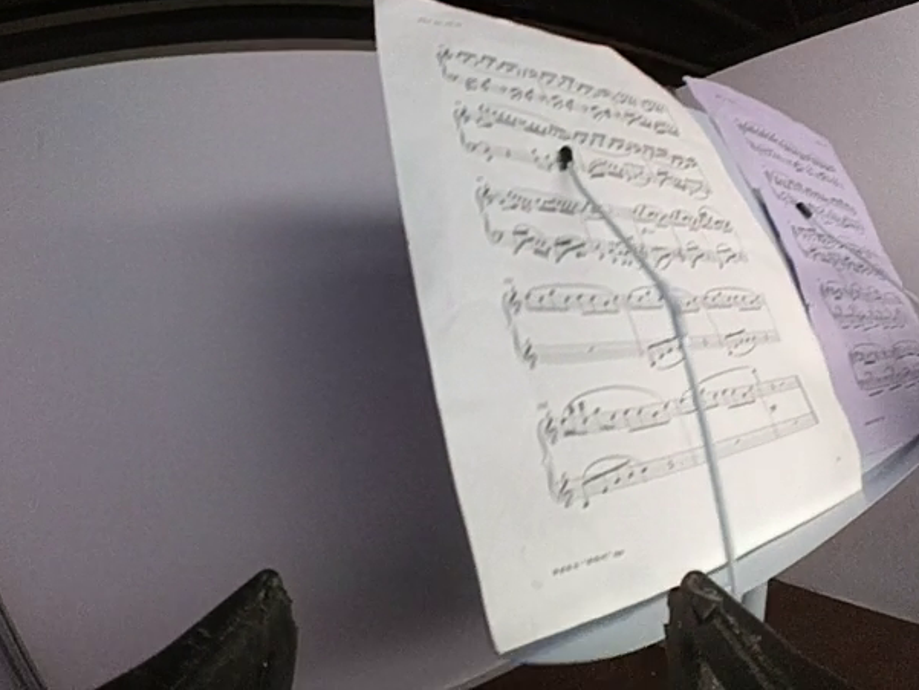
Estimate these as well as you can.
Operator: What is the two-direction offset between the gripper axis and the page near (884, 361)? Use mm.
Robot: 276 mm to the right, 41 mm down
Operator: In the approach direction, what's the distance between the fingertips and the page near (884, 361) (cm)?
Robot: 18.4 cm
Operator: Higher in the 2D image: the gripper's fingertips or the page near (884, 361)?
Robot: the page near (884, 361)
